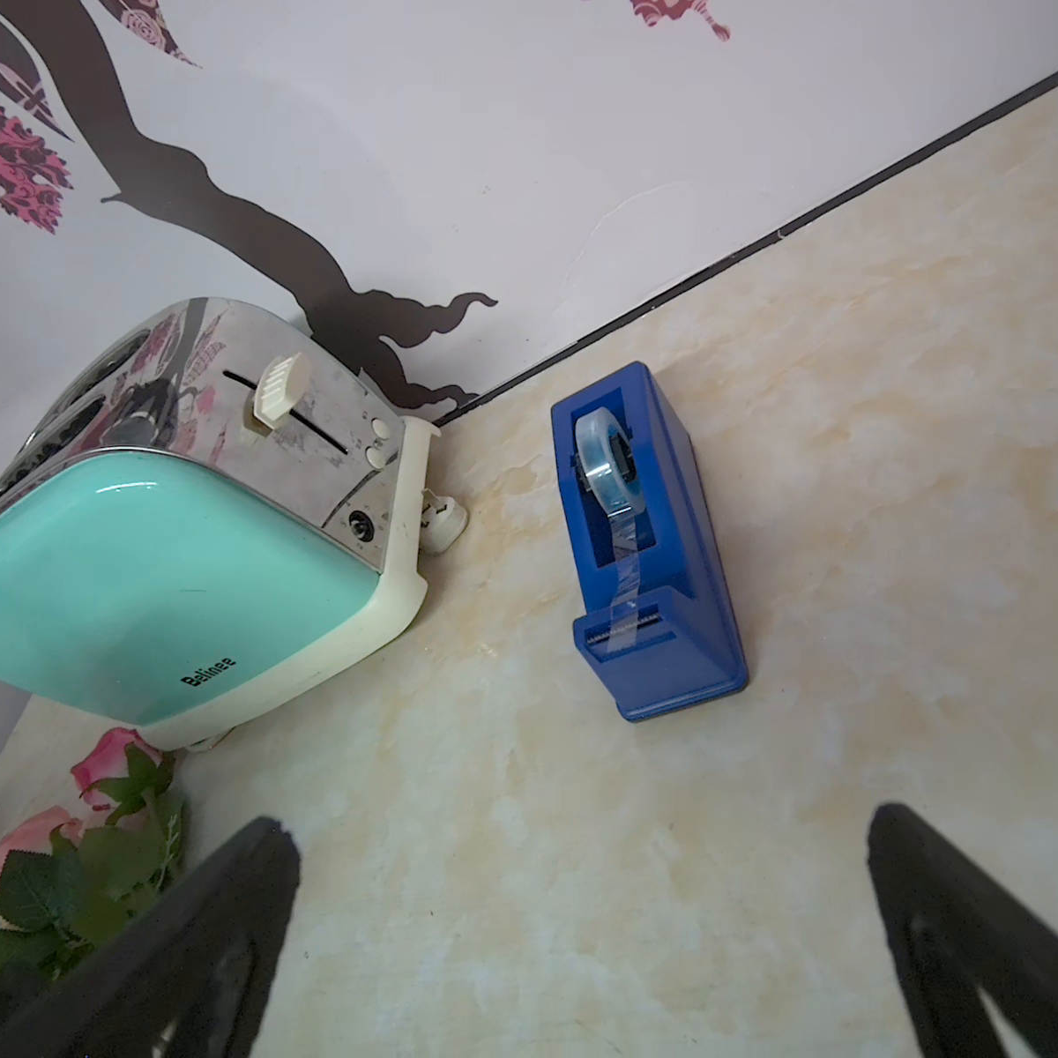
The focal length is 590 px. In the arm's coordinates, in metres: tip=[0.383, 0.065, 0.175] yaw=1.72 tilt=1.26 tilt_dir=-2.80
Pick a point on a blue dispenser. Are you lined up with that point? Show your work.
Blue dispenser: pixel (657, 637)
Spot straight below the gripper: (832, 978)
Error right in the picture ≈ -0.028 m
Error up in the picture ≈ 0.098 m
Picture right, in the arm's axes = (cos(yaw), sin(yaw)) = (cos(1.72), sin(1.72)) = (-0.149, 0.989)
Picture up, in the arm's axes = (-sin(yaw), cos(yaw)) = (-0.989, -0.149)
Move = error right × picture right + error up × picture up = -0.028 × (-0.149, 0.989) + 0.098 × (-0.989, -0.149) = (-0.093, -0.042) m
Target = tip + move = (0.383, 0.065) + (-0.093, -0.042) = (0.290, 0.023) m
Distance to move = √((-0.093)² + (-0.042)²) = 0.102 m
Lined up (within 0.02 m)? 0.102 ≥ 0.02, so no
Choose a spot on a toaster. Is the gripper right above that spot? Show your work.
Toaster: pixel (175, 567)
Spot straight below the gripper: (832, 978)
Error right in the picture ≈ -0.261 m
Error up in the picture ≈ 0.162 m
Picture right, in the arm's axes = (cos(yaw), sin(yaw)) = (cos(1.72), sin(1.72)) = (-0.149, 0.989)
Picture up, in the arm's axes = (-sin(yaw), cos(yaw)) = (-0.989, -0.149)
Move = error right × picture right + error up × picture up = -0.261 × (-0.149, 0.989) + 0.162 × (-0.989, -0.149) = (-0.121, -0.282) m
Target = tip + move = (0.383, 0.065) + (-0.121, -0.282) = (0.262, -0.217) m
Distance to move = √((-0.121)² + (-0.282)²) = 0.307 m
Lined up (within 0.02 m)? 0.307 ≥ 0.02, so no
